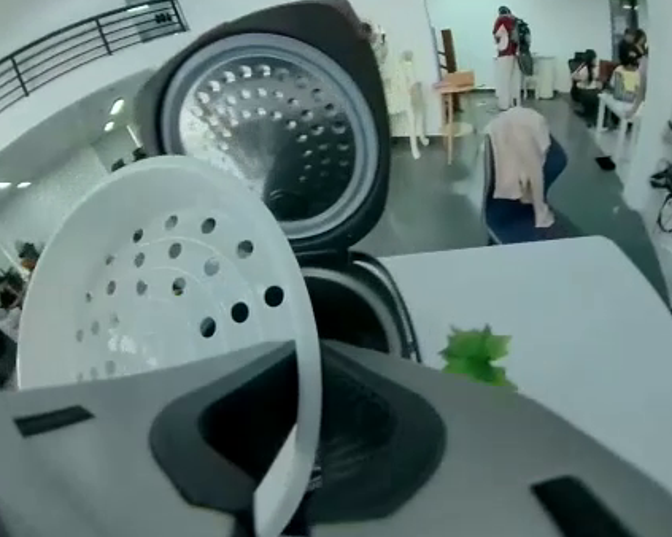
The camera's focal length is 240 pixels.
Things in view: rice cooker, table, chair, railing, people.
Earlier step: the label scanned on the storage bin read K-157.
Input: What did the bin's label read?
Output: K-157
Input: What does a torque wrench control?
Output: How tightly a fastener is turned
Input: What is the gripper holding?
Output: It is holding a white round piece with holes in it, like a steamer basket.
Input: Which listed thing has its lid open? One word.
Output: Cooker
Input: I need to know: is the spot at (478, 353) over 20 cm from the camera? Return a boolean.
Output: True
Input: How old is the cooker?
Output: I can't tell its age from a photo.
